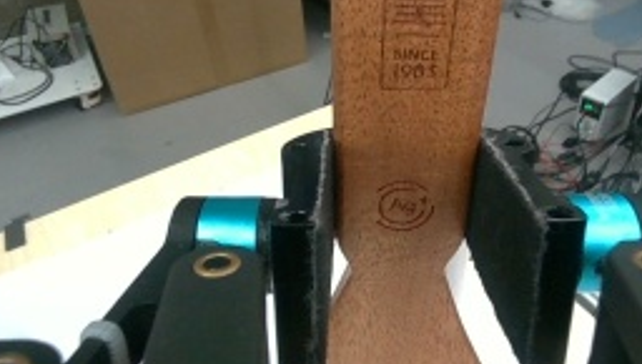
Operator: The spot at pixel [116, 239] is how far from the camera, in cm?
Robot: 59.5 centimeters
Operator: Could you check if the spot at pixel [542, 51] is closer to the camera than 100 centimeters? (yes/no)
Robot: no
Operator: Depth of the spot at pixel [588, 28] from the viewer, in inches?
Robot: 85.7 inches
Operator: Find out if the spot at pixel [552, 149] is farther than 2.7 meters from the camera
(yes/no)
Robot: no
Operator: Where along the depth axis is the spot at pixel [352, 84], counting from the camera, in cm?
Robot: 8.6 centimeters
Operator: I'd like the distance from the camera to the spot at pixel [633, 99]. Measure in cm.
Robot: 154.5 centimeters
